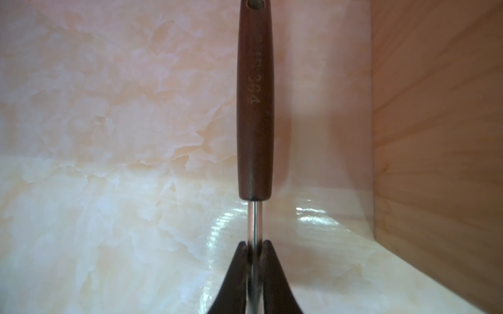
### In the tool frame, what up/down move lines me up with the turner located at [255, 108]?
Up 67 mm.

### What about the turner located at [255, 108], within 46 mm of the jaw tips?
No.

